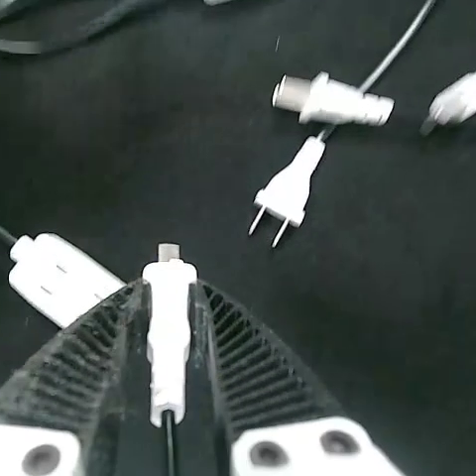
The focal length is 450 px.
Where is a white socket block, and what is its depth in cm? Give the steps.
Pixel: (59, 279)
Edges: (36, 308), (80, 250)
Size in pixels = √((80 - 36)² + (308 - 250)²) = 73 px
True size ≈ 3.2 cm
Depth = focal length × true size / size in pixels = 450 × 3.2 / 73 = 19.7 cm
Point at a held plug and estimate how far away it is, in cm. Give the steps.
Pixel: (168, 347)
Edges: (169, 244), (169, 410)
Size in pixels = 410 - 244 = 166 px
True size ≈ 4.8 cm
Depth = focal length × true size / size in pixels = 450 × 4.8 / 166 = 13.0 cm
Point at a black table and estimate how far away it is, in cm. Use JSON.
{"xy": [398, 328], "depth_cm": 22.1}
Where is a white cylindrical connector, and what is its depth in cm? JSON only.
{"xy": [333, 99], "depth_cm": 20.5}
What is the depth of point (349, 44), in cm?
22.0
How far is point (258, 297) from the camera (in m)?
0.221
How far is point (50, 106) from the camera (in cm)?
22.1
